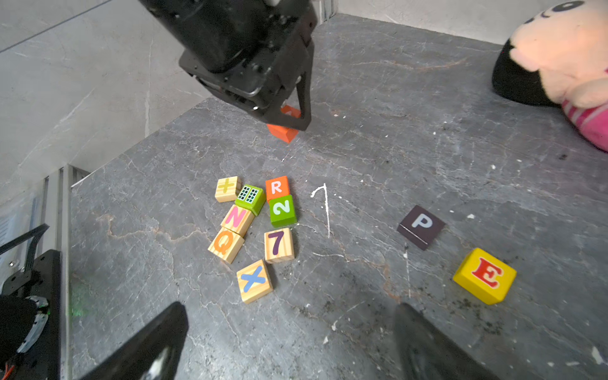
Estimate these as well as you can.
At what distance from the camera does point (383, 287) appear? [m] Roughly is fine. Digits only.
0.20
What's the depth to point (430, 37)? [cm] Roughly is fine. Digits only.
40
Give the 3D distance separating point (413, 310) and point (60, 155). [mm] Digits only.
637
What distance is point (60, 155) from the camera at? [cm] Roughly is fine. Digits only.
43
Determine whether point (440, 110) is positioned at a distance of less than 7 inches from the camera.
No.
